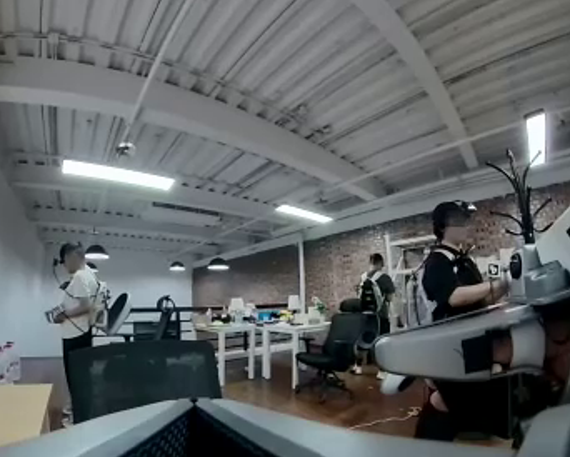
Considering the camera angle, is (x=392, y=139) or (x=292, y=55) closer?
(x=292, y=55)

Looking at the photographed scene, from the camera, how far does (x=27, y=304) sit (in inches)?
104.04

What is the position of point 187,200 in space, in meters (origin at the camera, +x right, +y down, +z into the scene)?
(-1.550, -0.494, 3.957)

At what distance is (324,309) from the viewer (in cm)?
348.5

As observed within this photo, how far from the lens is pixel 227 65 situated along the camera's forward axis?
1.99 meters

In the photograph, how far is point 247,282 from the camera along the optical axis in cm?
552.6

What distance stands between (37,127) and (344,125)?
3.40m

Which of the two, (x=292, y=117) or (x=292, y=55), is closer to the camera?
(x=292, y=55)

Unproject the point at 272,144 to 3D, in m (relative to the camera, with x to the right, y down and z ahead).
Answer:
(-0.103, -0.886, 2.735)

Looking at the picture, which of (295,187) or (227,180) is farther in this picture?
(295,187)

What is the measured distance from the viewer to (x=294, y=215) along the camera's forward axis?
17.917ft

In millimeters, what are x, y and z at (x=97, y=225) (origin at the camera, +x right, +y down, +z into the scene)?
(-3408, -185, 3841)

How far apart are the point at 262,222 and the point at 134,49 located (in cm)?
434.2

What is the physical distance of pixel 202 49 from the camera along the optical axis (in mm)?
1769

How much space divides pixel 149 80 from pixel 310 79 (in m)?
1.43

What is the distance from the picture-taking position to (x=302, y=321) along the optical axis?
3.23 m

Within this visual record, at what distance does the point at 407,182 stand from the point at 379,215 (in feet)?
2.54

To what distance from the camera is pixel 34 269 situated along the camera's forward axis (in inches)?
120.68

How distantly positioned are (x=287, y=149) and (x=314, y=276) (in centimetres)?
329.3

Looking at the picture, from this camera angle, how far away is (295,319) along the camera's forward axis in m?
3.24

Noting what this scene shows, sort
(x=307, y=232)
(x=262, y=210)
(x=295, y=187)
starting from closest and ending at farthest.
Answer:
(x=295, y=187)
(x=262, y=210)
(x=307, y=232)

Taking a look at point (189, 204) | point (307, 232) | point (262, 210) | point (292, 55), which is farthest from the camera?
point (307, 232)

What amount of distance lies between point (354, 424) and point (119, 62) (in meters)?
3.61
